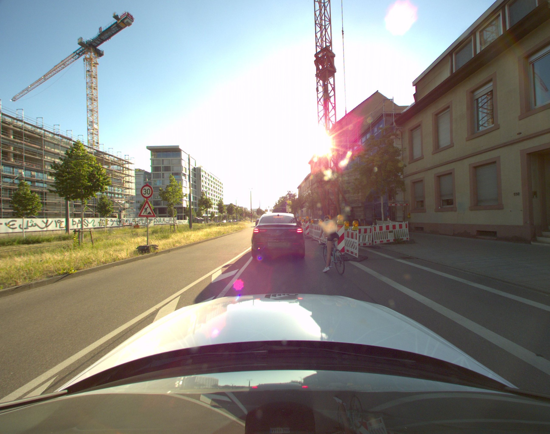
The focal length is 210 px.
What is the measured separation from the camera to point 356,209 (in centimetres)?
1635

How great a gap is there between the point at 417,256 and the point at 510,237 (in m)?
4.90

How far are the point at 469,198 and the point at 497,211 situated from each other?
1.49 metres

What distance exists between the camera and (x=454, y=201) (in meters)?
11.4

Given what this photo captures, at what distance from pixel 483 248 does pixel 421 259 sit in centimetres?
292

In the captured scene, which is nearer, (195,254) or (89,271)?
(89,271)

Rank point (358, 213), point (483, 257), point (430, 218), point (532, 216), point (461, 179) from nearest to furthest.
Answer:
point (483, 257)
point (532, 216)
point (461, 179)
point (430, 218)
point (358, 213)

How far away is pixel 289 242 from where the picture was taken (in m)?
7.07

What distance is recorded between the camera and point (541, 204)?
26.9 ft

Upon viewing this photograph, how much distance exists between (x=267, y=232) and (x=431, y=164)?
12.3 m

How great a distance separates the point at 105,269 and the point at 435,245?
12635 mm

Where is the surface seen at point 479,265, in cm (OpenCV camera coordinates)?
(580, 141, 595)

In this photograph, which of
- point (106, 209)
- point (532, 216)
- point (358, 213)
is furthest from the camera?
point (106, 209)

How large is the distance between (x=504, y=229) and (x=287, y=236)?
386 inches

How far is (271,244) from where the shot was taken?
281 inches

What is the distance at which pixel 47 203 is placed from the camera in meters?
41.8

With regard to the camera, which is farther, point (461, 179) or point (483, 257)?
point (461, 179)

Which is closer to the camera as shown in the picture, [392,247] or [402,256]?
[402,256]

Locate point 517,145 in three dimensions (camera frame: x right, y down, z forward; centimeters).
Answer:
(982, -283, 846)

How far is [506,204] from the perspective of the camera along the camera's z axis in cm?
897

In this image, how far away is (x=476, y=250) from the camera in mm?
7777

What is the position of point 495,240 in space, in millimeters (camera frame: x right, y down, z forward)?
(9869, 1104, 9371)

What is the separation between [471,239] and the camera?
10098 millimetres
